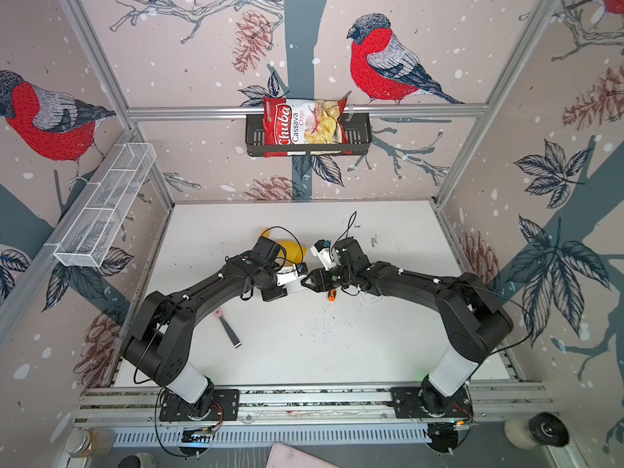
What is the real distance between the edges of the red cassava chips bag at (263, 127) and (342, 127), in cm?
24.8
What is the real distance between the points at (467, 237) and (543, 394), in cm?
52.4
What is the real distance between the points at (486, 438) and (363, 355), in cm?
33.3
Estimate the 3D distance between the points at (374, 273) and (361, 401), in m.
0.367
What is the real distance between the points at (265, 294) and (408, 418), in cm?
48.3
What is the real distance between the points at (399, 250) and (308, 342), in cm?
49.1
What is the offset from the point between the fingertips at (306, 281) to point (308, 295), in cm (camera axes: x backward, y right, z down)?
-5.3, 0.8, 5.8
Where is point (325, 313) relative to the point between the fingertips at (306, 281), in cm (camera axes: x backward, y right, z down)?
-1.6, 6.1, 10.6
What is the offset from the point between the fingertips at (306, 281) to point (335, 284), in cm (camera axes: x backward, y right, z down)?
9.8, 7.5, -1.3
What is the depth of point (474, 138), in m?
1.014
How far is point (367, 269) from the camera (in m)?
0.706
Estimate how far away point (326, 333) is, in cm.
87.1
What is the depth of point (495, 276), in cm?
94.4
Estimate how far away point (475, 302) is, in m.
0.527
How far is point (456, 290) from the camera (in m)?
0.523
